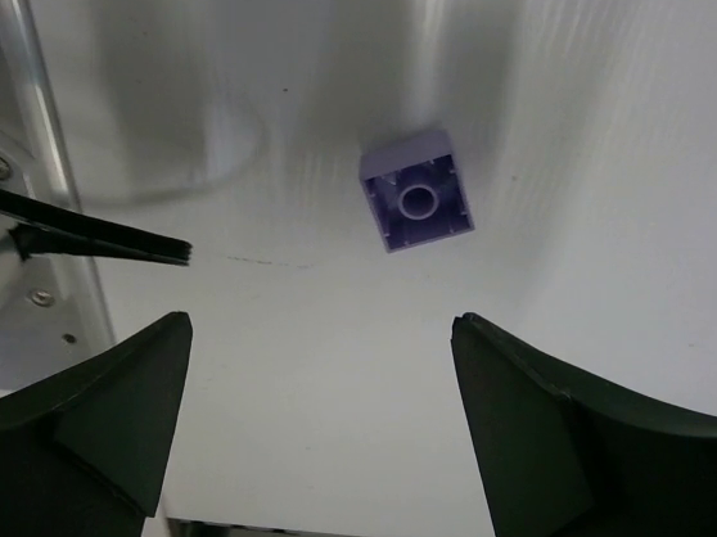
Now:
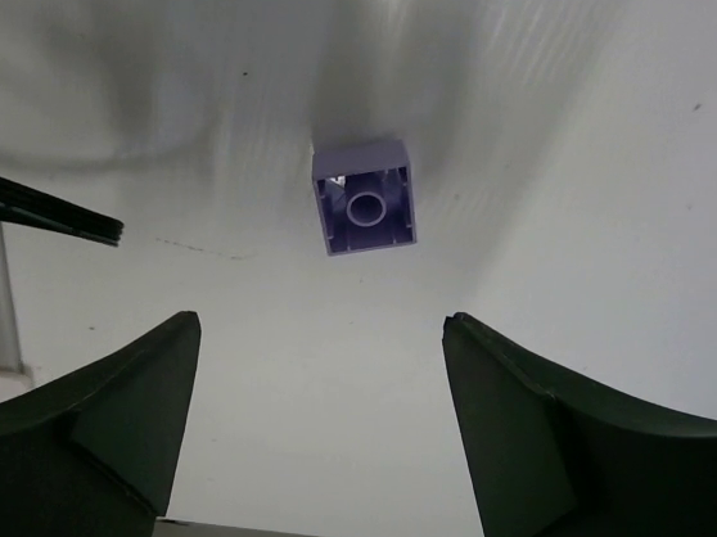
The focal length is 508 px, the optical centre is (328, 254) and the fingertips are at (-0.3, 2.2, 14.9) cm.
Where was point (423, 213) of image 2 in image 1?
[481, 199]
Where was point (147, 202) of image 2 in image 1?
[215, 224]
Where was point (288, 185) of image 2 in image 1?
[343, 191]
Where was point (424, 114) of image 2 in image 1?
[466, 101]
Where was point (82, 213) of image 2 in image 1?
[155, 239]
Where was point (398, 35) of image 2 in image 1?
[438, 26]
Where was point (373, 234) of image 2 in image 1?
[429, 226]
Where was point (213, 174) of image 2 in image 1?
[272, 189]
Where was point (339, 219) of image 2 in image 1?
[394, 215]
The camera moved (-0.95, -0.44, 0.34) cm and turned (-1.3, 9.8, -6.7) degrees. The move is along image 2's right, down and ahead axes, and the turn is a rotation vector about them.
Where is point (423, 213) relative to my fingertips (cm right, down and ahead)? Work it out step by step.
Same point in image 1: (481, 199)
Lens distortion: small
Corrected for the turn = (481, 199) rotated by (1.3, -9.8, 6.7) degrees = (396, 202)
Shift in x = 396 − 423 = -27 px
Pixels from centre = 396 − 328 = 68 px
Depth = (focal length × move right − pixels from centre × move ahead) / shift = (508 × (-0.95) − 68 × 0.34) / (-27) = (-482.6 − 23.12) / (-27) = -505.72 / (-27) = 18.7 cm
Right of the camera = (x − centre x) × depth / focal length = (423 − 328) × 18.7 / 508 = 3.5 cm
Down from the camera = (y − centre y) × depth / focal length = (213 − 254) × 18.7 / 508 = -1.5 cm
Offset = (right, down, depth) − fingertips = (3.5, -1.5, 18.7) − (-0.3, 2.2, 14.9) = (3.8, -3.7, 3.8) cm
Would closing now pinch that exact spot? no
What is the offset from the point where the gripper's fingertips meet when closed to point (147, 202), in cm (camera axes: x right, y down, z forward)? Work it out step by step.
Same point in image 1: (215, 224)
Lens distortion: small
Corrected for the turn = (215, 224) rotated by (1.3, -9.8, 6.7) degrees = (124, 191)
Shift in x = 124 − 147 = -23 px
Pixels from centre = 124 − 328 = -204 px
Depth = (focal length × move right − pixels from centre × move ahead) / shift = (508 × (-0.95) − (-204) × 0.34) / (-23) = (-482.6 − (-69.36)) / (-23) = -413.24 / (-23) = 18.0 cm
Right of the camera = (x − centre x) × depth / focal length = (147 − 328) × 18.0 / 508 = -6.4 cm
Down from the camera = (y − centre y) × depth / focal length = (202 − 254) × 18.0 / 508 = -1.8 cm
Offset = (right, down, depth) − fingertips = (-6.4, -1.8, 18.0) − (-0.3, 2.2, 14.9) = (-6.1, -4.0, 3.1) cm
Would closing now pinch that exact spot? no
